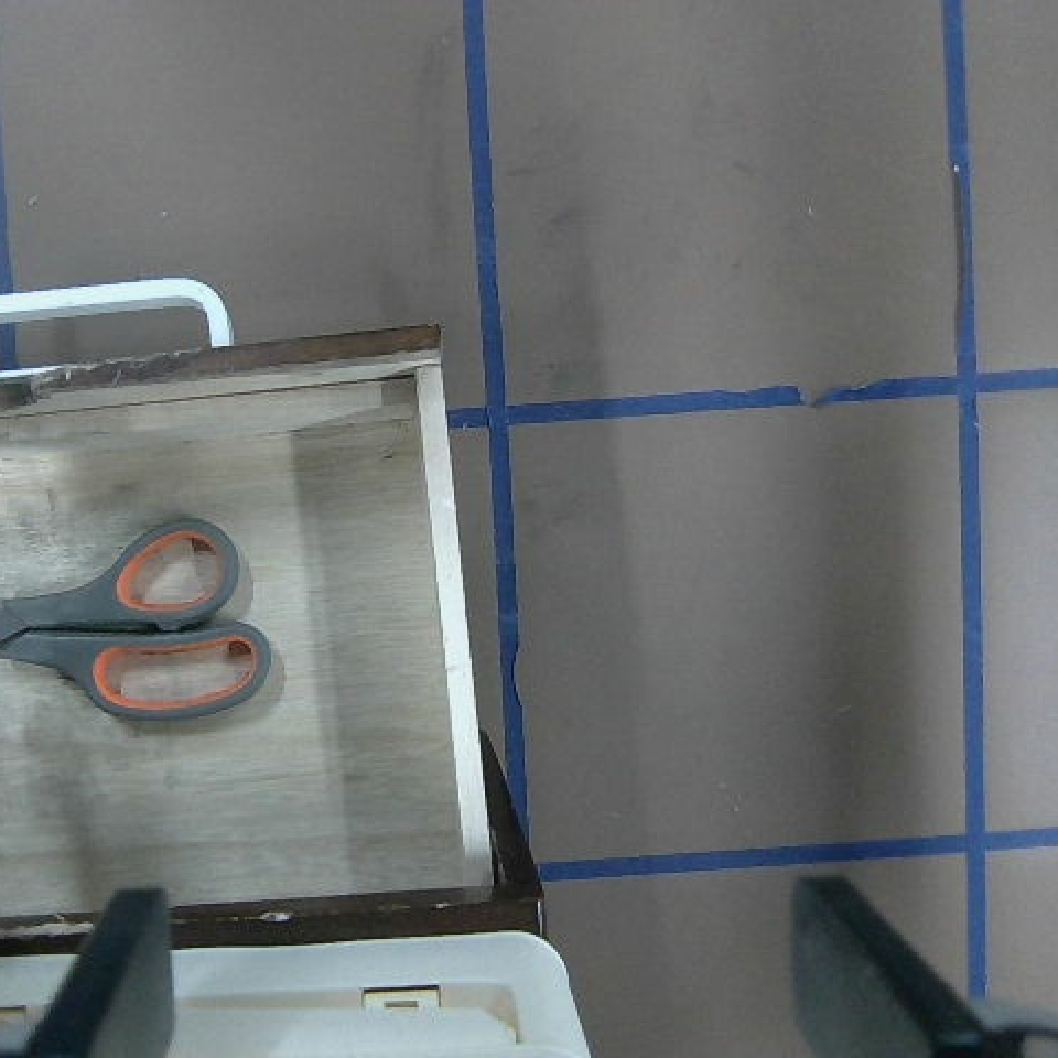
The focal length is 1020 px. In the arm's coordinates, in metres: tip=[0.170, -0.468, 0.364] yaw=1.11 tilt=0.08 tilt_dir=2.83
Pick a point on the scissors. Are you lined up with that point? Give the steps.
Scissors: at (131, 633)
Where the gripper would land: (437, 663)
Error right in the picture ≈ -0.123 m
Error up in the picture ≈ 0.013 m
Picture right, in the arm's axes = (cos(yaw), sin(yaw)) = (cos(1.11), sin(1.11)) = (0.445, 0.896)
Picture up, in the arm's axes = (-sin(yaw), cos(yaw)) = (-0.896, 0.445)
Move = error right × picture right + error up × picture up = -0.123 × (0.445, 0.896) + 0.013 × (-0.896, 0.445) = (-0.066, -0.104) m
New position = tip + move = (0.170, -0.468) + (-0.066, -0.104) = (0.104, -0.572) m
Distance to move = √((-0.066)² + (-0.104)²) = 0.123 m
Lined up (within 0.02 m)? 0.123 ≥ 0.02, so no
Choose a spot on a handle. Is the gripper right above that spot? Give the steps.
Handle: at (168, 673)
Where the gripper would land: (437, 663)
Error right in the picture ≈ -0.109 m
Error up in the picture ≈ -0.004 m
Picture right, in the arm's axes = (cos(yaw), sin(yaw)) = (cos(1.11), sin(1.11)) = (0.445, 0.896)
Picture up, in the arm's axes = (-sin(yaw), cos(yaw)) = (-0.896, 0.445)
Move = error right × picture right + error up × picture up = -0.109 × (0.445, 0.896) + (-0.004) × (-0.896, 0.445) = (-0.045, -0.099) m
New position = tip + move = (0.170, -0.468) + (-0.045, -0.099) = (0.125, -0.567) m
Distance to move = √((-0.045)² + (-0.099)²) = 0.109 m
Lined up (within 0.02 m)? 0.109 ≥ 0.02, so no
